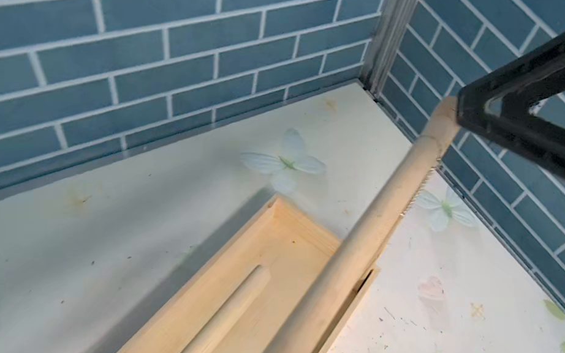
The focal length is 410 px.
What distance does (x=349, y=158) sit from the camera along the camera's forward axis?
0.607 m

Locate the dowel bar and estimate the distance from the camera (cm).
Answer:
(362, 241), 21.0 cm

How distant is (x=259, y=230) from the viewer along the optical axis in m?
0.492

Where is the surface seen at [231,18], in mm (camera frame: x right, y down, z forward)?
(-53, -163, 526)

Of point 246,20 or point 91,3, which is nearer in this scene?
point 91,3

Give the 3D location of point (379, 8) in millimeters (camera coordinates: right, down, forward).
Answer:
(151, -232, 664)

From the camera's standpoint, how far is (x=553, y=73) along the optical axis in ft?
0.572

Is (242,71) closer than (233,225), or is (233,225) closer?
(233,225)

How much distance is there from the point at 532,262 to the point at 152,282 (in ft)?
1.800

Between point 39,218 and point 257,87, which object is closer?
point 39,218

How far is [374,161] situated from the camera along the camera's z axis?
24.12 inches

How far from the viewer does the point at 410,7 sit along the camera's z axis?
657mm

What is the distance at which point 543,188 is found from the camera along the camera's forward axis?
55.0 cm

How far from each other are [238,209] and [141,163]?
12.3 centimetres

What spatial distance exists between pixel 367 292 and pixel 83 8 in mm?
387

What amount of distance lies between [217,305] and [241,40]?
30.5 centimetres

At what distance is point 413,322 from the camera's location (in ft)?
1.521

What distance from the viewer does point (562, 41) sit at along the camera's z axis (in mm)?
159
